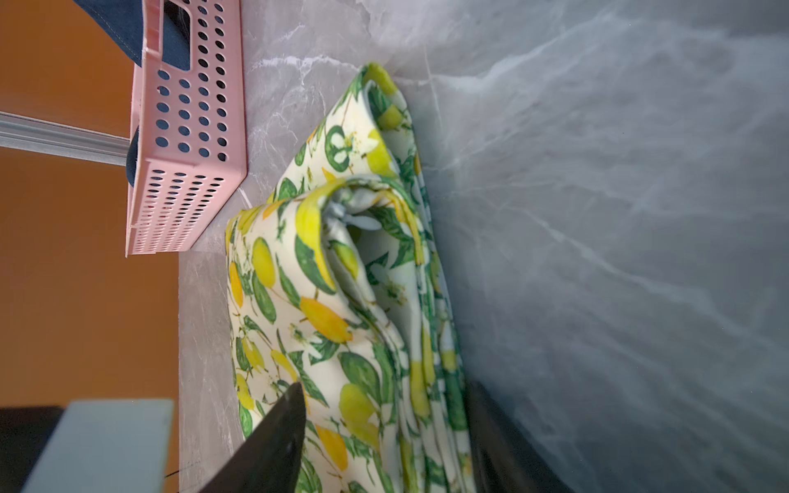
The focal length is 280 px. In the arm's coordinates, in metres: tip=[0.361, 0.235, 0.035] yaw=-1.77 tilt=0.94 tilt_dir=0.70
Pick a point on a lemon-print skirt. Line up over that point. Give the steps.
Lemon-print skirt: pixel (338, 302)
Where the gripper would land: (381, 396)
Offset right in the image ≈ -0.002 m
Offset up in the image ≈ 0.031 m
Image right, in the arm's axes = (cos(yaw), sin(yaw)) = (cos(-1.77), sin(-1.77)) = (-0.198, -0.980)
Image up, in the arm's axes = (-sin(yaw), cos(yaw)) = (0.980, -0.198)
Move = offset right · image right + offset up · image up = -0.002 · (-0.198, -0.980) + 0.031 · (0.980, -0.198) = (0.031, -0.004) m
Goal = tip + move = (0.361, 0.235) + (0.031, -0.004) = (0.392, 0.231) m
Length of the move = √(0.031² + (-0.004)²) = 0.031 m
Lined up before the move (within 0.02 m)? 0.031 ≥ 0.02, so no
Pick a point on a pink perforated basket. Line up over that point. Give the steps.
Pink perforated basket: pixel (187, 107)
Where the gripper would land: (381, 396)
Offset right in the image ≈ -0.220 m
Offset up in the image ≈ 0.169 m
Image right, in the arm's axes = (cos(yaw), sin(yaw)) = (cos(-1.77), sin(-1.77)) = (-0.198, -0.980)
Image up, in the arm's axes = (-sin(yaw), cos(yaw)) = (0.980, -0.198)
Move = offset right · image right + offset up · image up = -0.220 · (-0.198, -0.980) + 0.169 · (0.980, -0.198) = (0.209, 0.182) m
Goal = tip + move = (0.361, 0.235) + (0.209, 0.182) = (0.570, 0.417) m
Length of the move = √(0.209² + 0.182²) = 0.277 m
Lined up before the move (within 0.02 m)? 0.277 ≥ 0.02, so no
